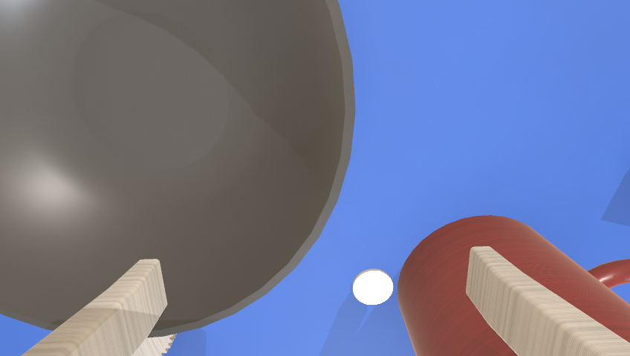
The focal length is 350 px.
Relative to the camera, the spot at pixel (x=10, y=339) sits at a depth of 19.8 cm.
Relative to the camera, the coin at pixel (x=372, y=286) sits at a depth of 18.4 cm.
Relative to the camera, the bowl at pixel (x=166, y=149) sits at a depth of 15.9 cm.
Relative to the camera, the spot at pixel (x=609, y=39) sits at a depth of 14.8 cm.
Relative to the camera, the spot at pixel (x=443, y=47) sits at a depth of 14.9 cm.
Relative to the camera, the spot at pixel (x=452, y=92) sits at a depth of 15.5 cm.
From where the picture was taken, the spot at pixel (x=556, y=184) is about 16.8 cm away.
